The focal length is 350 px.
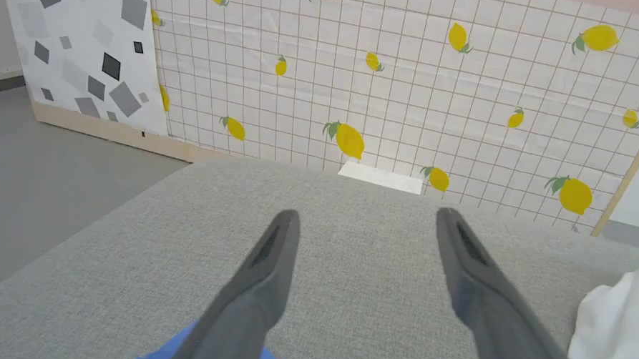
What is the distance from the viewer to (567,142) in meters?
0.773

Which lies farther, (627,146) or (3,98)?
(3,98)

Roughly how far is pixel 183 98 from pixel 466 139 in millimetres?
808

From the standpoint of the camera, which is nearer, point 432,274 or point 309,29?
point 432,274

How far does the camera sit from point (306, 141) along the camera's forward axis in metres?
1.008

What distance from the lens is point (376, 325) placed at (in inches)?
9.47

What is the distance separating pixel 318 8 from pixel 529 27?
46.7 centimetres

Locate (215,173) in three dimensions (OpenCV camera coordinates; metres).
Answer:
(-0.130, -0.008, 0.456)

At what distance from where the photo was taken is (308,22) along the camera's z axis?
0.862m

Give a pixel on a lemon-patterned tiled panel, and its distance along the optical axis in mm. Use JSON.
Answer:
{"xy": [398, 65], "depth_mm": 834}

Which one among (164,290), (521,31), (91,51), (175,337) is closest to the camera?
(175,337)

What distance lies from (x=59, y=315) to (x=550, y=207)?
982 mm

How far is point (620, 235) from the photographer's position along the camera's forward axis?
0.977m

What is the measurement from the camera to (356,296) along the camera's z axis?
26.5cm

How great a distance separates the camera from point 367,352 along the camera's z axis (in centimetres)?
22.2

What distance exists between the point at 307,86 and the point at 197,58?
31.9 centimetres

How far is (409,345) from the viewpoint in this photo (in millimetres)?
228

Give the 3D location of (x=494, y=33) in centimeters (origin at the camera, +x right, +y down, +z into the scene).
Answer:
(37.7, -31.7, 73.8)
